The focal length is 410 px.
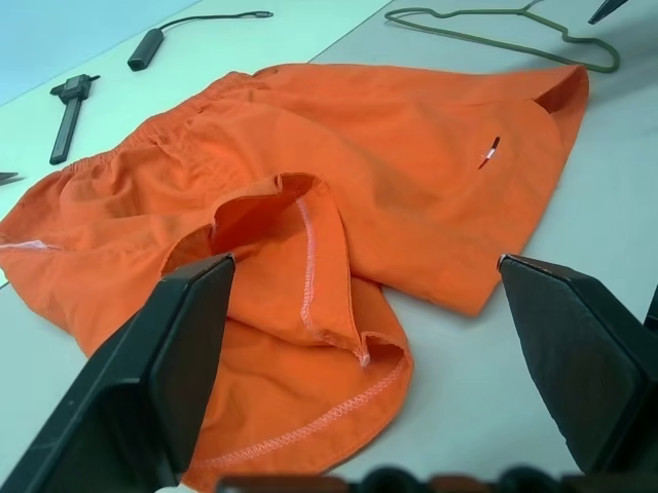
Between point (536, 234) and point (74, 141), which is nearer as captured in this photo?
point (536, 234)

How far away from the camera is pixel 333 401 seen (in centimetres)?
19.2

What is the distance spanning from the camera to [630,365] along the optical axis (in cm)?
6.0

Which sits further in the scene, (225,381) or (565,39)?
(565,39)

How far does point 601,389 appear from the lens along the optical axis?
0.066 metres

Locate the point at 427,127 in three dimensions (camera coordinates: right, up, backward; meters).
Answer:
(0.077, 0.094, -0.311)

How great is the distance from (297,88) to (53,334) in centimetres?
29.5

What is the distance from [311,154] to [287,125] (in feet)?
0.137

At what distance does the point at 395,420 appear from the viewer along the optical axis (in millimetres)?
190

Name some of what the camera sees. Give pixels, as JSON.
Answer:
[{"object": "wire hanger", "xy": [503, 44]}]

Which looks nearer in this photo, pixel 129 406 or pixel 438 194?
pixel 129 406

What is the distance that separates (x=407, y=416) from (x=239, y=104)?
305mm

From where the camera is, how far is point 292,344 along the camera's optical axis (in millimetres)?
219

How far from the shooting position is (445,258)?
22.1 centimetres

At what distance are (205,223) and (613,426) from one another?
0.219 m

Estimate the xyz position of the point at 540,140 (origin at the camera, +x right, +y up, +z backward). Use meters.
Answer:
(0.147, 0.076, -0.277)

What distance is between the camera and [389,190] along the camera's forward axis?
0.260 m

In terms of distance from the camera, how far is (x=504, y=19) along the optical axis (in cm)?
43.9
